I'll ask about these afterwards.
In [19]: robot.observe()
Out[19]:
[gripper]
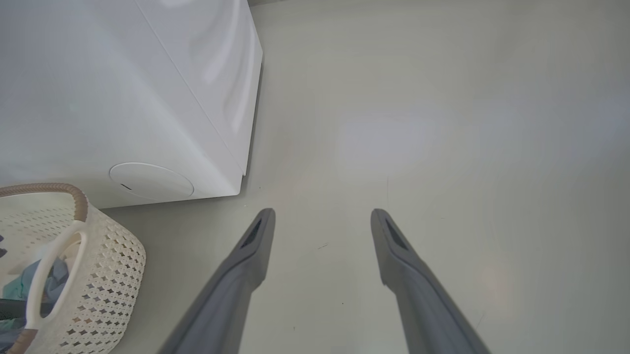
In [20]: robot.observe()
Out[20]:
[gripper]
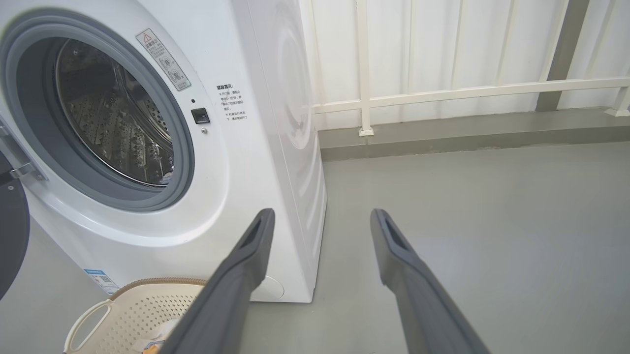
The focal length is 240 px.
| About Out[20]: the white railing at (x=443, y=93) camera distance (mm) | 1028 |
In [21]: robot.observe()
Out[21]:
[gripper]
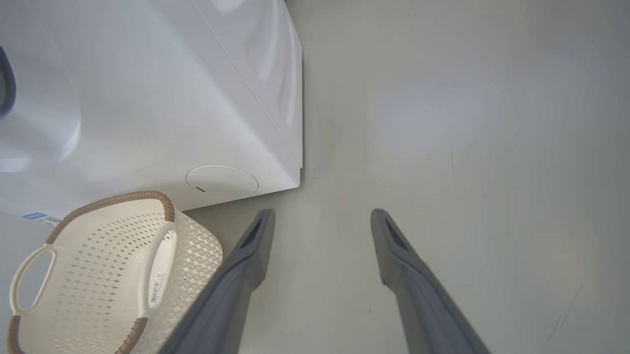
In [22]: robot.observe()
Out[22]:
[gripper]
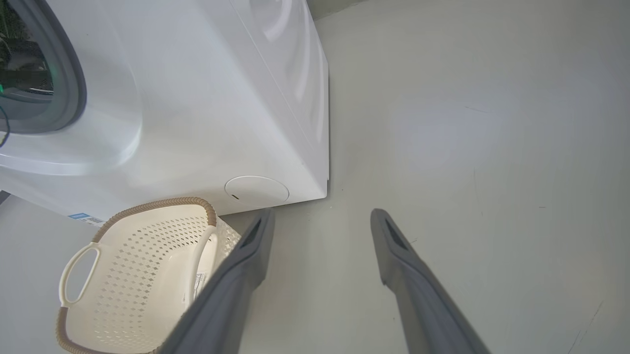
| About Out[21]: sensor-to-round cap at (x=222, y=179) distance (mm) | 367 |
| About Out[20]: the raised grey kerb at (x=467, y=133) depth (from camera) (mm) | 1002 |
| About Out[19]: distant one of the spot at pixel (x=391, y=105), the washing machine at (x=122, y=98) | spot at pixel (x=391, y=105) |
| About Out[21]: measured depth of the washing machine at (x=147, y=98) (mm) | 230 |
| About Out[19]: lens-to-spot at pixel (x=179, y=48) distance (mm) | 254 |
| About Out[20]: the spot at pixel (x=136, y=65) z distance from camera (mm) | 320 |
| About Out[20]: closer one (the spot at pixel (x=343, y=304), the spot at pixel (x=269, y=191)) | spot at pixel (x=269, y=191) |
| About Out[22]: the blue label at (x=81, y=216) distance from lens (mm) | 506 |
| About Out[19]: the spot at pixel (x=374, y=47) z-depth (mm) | 559 |
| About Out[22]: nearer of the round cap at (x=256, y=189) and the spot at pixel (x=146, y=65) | spot at pixel (x=146, y=65) |
